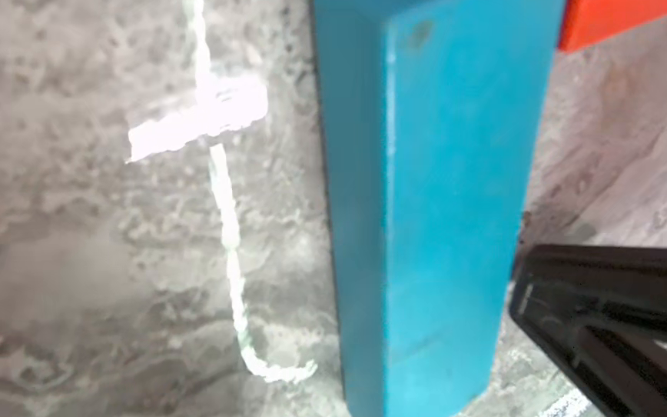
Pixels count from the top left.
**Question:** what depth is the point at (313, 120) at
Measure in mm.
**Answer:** 74 millimeters.

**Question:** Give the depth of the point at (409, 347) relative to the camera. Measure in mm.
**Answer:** 91 millimeters.

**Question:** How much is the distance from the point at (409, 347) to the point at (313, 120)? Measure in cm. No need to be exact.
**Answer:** 4 centimeters.

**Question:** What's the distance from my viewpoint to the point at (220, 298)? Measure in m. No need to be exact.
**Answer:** 0.08 meters.

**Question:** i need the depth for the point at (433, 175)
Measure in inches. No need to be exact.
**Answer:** 3 inches.

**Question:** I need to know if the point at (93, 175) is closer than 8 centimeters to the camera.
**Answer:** Yep.

